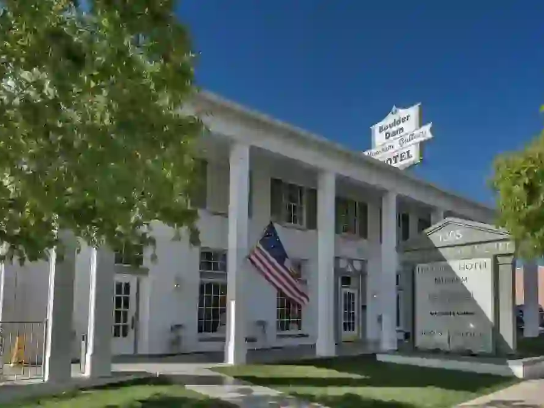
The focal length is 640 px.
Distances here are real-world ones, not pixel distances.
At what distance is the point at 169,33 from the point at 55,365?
6.36m

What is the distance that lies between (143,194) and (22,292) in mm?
7072

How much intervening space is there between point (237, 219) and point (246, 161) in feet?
4.60

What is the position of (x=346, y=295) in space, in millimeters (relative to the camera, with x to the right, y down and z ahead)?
(2629, 3231, 22451)

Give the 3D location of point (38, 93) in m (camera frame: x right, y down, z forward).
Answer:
(-2.53, -1.19, 6.99)

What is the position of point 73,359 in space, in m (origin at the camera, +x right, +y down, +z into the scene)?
(-4.43, 3.47, 14.36)

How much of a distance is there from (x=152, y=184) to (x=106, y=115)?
122 centimetres

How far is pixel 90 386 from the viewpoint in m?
11.1

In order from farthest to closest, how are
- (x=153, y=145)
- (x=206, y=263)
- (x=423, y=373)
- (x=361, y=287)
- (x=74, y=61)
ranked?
(x=361, y=287), (x=206, y=263), (x=423, y=373), (x=153, y=145), (x=74, y=61)

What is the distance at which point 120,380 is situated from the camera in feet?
37.7

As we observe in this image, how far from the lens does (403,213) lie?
2571 cm

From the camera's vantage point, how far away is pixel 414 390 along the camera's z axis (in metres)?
11.2

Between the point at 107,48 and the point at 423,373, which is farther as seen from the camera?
the point at 423,373

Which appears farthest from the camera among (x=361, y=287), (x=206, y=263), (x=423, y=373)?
(x=361, y=287)

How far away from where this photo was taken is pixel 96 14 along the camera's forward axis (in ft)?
22.0

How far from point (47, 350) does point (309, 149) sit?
8970mm

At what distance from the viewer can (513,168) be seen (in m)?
10.1

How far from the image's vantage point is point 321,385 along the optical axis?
11.8 meters

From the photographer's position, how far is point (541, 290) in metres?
51.7

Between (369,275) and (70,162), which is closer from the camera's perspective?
(70,162)

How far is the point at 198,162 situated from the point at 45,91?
16.2 ft

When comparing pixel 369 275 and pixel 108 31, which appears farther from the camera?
pixel 369 275

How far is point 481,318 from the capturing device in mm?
14353
